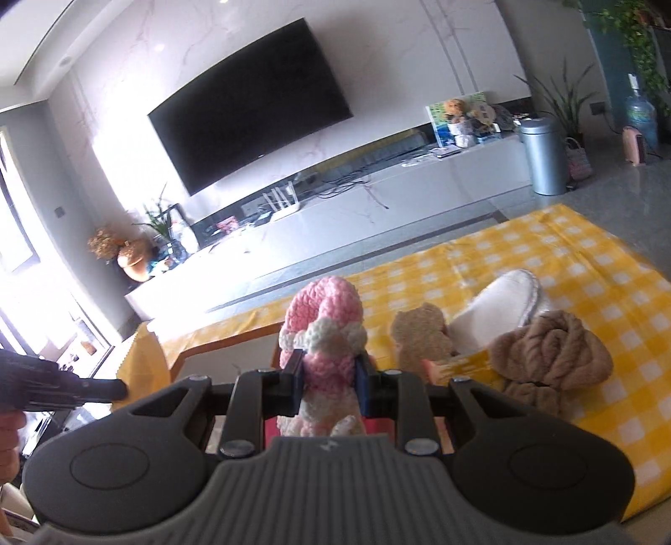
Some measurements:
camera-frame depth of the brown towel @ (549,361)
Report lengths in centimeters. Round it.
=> 24 cm.
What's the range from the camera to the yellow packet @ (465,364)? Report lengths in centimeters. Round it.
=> The yellow packet @ (465,364) sits about 30 cm away.
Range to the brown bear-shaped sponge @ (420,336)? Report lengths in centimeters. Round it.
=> The brown bear-shaped sponge @ (420,336) sits about 38 cm away.
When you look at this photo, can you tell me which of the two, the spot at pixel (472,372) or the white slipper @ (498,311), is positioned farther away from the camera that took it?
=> That would be the white slipper @ (498,311).
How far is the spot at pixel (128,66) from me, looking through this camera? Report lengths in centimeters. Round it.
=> About 150 cm from the camera.
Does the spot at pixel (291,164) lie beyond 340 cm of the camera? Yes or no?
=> no
